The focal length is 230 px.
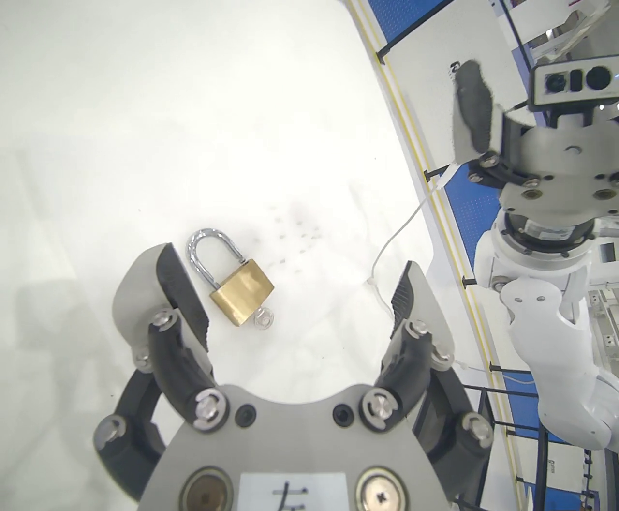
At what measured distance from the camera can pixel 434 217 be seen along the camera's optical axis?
2636 mm

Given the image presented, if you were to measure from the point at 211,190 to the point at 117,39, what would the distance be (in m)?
0.128

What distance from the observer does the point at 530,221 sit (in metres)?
0.179

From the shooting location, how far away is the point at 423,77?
2.179m

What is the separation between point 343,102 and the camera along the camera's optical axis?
1.188 ft

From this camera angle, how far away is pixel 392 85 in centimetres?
236.2

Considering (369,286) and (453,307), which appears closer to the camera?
(369,286)

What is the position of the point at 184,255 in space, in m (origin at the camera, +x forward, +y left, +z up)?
(0.171, 0.086, 0.001)

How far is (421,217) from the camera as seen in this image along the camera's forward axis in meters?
0.557

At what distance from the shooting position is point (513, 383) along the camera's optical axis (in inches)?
129.49

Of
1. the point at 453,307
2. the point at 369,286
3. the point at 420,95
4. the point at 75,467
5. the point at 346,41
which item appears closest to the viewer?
the point at 75,467

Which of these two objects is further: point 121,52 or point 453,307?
point 453,307

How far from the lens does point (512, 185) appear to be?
0.152 m

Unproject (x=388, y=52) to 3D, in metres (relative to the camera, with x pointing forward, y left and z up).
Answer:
(2.243, -0.895, 2.075)

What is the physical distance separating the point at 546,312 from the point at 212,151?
0.356 meters

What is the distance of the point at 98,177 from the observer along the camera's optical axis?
0.459 ft

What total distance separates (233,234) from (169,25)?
189 millimetres

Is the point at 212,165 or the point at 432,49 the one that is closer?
the point at 212,165

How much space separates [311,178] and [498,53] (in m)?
2.777

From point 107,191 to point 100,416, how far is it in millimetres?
137

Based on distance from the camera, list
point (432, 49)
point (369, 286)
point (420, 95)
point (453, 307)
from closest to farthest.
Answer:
point (369, 286), point (432, 49), point (420, 95), point (453, 307)

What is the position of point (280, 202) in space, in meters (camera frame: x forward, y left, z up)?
(0.242, 0.021, 0.055)

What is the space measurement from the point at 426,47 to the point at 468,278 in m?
2.696
